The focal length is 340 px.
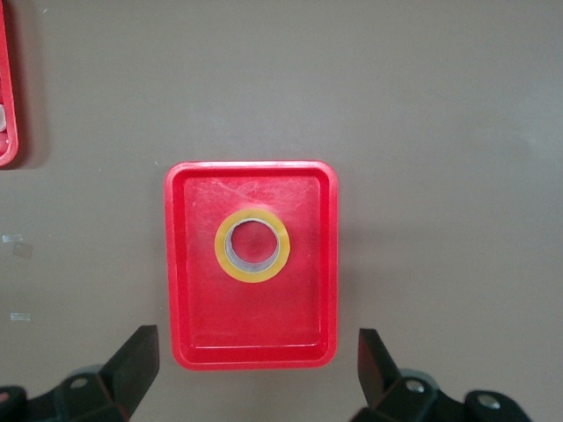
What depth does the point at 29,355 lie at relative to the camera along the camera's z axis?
0.57m

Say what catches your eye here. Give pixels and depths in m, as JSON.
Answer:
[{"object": "red tray", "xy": [189, 290], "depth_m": 0.561}]

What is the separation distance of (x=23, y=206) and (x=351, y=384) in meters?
0.62

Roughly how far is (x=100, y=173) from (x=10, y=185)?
14.4cm

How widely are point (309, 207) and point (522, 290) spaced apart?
0.40 meters

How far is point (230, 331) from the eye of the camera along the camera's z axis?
0.57m

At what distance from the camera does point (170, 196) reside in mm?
517

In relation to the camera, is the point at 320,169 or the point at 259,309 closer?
the point at 320,169

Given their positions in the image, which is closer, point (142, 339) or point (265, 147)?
point (142, 339)

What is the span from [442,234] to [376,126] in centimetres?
21.1

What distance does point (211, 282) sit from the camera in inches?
22.15

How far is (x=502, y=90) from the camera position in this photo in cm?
54.4

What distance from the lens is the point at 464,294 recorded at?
22.66 inches

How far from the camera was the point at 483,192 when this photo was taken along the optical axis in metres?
0.56

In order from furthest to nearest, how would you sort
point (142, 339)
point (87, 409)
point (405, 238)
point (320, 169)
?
point (405, 238) → point (320, 169) → point (142, 339) → point (87, 409)

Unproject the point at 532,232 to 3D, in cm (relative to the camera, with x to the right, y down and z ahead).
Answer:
(41.9, 3.4, 56.8)

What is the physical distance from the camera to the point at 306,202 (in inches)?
21.81

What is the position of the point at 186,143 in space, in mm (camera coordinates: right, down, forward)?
(-155, -109, 540)
